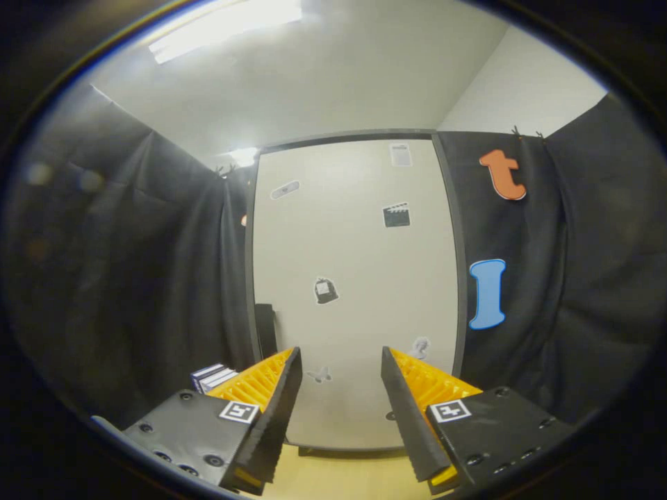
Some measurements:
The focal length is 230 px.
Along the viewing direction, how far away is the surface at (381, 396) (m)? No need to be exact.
0.31 m, roughly.

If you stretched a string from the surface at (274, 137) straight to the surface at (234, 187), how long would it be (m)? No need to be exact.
1.44 m or so.

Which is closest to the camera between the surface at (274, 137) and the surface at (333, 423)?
Going with the surface at (333, 423).

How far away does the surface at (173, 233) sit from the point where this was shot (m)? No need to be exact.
The camera is 0.75 m from the surface at (173, 233).

